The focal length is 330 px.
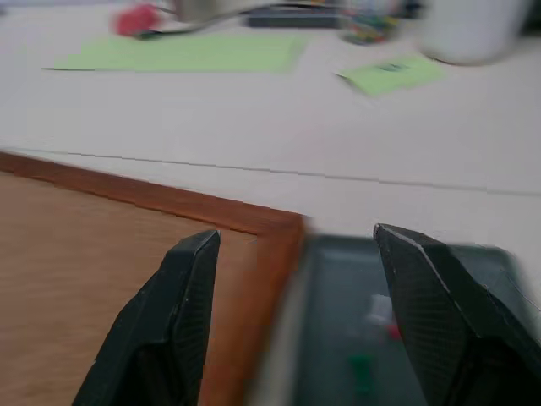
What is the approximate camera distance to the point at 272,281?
151mm

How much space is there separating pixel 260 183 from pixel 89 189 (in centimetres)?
10.8

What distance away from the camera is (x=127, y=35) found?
0.449 metres

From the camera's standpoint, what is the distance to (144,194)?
0.655 ft

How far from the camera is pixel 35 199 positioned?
20.8cm

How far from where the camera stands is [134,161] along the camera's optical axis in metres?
0.243

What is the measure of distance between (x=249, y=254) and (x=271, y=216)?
26 mm

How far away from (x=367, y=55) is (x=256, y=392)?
32.4 centimetres

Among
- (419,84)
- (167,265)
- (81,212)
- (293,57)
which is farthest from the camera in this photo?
(293,57)

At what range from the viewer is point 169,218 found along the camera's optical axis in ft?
0.610

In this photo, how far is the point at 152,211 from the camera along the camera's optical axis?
191mm

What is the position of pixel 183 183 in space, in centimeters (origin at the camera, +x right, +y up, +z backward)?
(-5.5, 1.3, -22.2)

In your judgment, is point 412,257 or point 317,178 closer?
point 412,257

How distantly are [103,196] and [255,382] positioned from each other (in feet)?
0.463

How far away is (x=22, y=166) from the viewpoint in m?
0.234

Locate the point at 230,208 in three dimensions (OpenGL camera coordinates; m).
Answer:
(-0.020, -0.003, -0.186)

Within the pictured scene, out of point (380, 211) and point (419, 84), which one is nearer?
point (380, 211)

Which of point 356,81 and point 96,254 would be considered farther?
point 356,81

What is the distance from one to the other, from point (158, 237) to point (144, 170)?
3.01 inches

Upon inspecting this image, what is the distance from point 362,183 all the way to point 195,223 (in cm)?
10.4

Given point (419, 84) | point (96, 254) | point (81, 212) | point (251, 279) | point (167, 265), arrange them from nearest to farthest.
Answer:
point (167, 265) → point (251, 279) → point (96, 254) → point (81, 212) → point (419, 84)

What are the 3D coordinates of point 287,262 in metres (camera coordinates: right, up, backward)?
(0.010, -0.028, -0.160)

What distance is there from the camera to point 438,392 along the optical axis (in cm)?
6.8
